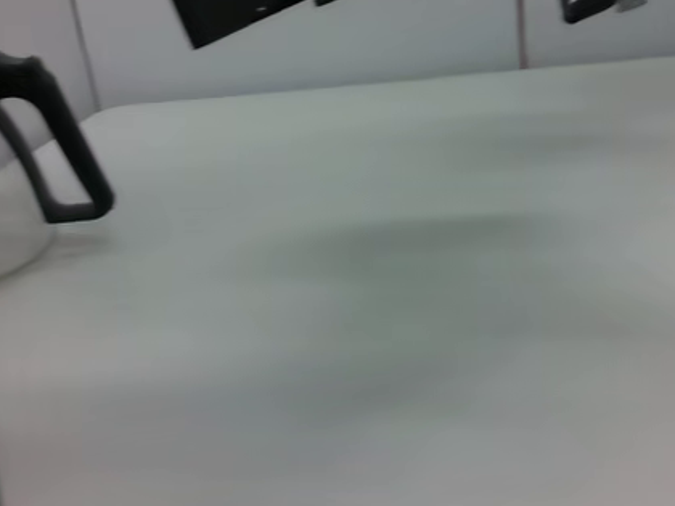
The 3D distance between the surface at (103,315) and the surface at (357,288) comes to 12.0 centimeters.
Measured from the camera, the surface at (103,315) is 45.3 centimeters away.
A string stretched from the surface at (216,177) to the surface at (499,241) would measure 22.7 centimeters.
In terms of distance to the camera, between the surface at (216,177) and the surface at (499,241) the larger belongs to the surface at (216,177).
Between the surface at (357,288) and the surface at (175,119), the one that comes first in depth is the surface at (357,288).
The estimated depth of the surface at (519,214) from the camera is 50.5 centimeters.
